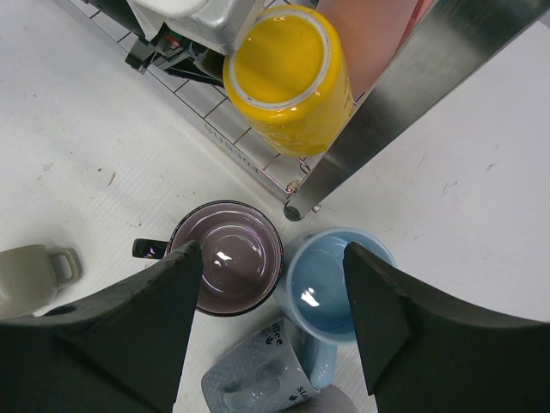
**How far left/right must the TCP travel to sit in line with the light blue mug at (326, 288)?**
right by 1.8 inches

**gripper has to go right for the mauve mug at (228, 259)? Return a boolean.**
false

**Left/right offset of the yellow glazed ceramic mug at (288, 77) with respect to the end effector?**
right by 0.4 inches

**How far does the arm still need to advance before the fingertips are even with the yellow glazed ceramic mug at (288, 77)?**
~5.0 inches

